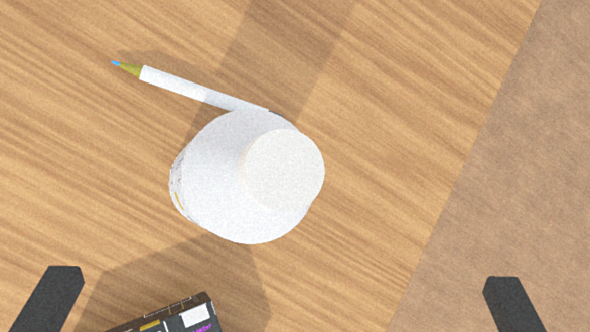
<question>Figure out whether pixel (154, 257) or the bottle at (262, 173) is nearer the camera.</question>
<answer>bottle at (262, 173)</answer>
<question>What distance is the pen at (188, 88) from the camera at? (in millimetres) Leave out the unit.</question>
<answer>320</answer>
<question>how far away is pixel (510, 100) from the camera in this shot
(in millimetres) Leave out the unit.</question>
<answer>1304</answer>
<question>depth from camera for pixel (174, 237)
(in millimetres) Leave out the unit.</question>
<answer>321</answer>
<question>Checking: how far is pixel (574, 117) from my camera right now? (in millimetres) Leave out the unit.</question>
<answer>1370</answer>
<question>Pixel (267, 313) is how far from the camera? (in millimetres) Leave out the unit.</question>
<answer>337</answer>
